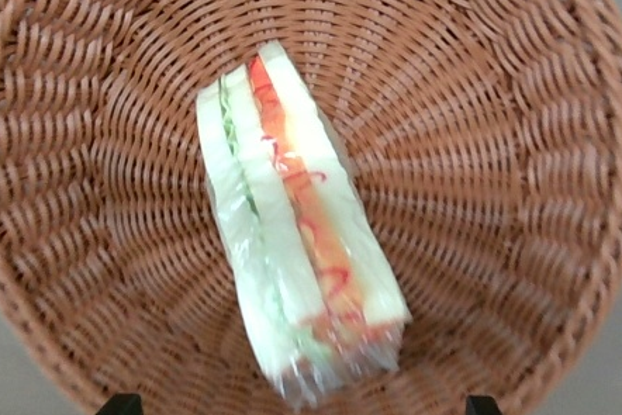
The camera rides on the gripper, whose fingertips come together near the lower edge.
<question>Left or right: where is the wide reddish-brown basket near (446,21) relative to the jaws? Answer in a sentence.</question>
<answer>To line up with the wide reddish-brown basket near (446,21), the gripper must shift right.</answer>
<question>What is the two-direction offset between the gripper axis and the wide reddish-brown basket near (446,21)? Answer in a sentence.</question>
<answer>To line the gripper up with the wide reddish-brown basket near (446,21) in its own frame, it should move 59 mm right and 133 mm up.</answer>
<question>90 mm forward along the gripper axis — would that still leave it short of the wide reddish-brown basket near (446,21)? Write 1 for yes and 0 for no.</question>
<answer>1</answer>
